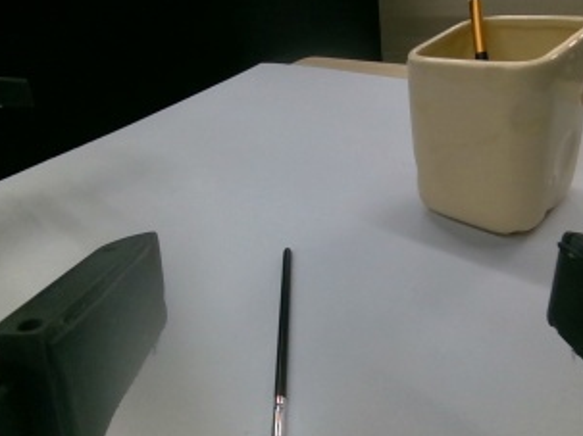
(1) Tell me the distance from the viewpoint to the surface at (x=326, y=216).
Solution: approx. 31.7 cm
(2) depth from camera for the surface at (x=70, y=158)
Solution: approx. 56.3 cm
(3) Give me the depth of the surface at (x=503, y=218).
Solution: approx. 23.5 cm
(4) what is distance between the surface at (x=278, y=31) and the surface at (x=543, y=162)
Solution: approx. 98.5 cm
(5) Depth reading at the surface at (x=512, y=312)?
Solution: approx. 20.7 cm
